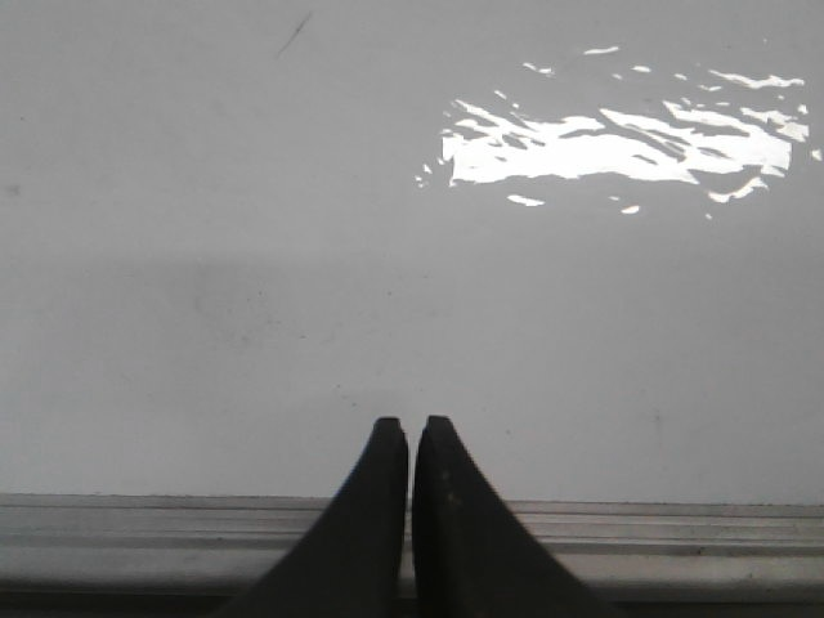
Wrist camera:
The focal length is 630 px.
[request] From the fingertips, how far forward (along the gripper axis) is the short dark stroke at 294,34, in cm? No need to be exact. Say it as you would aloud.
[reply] eleven centimetres
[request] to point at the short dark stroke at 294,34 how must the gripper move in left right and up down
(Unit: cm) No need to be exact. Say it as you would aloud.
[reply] left: three centimetres, then up: seven centimetres
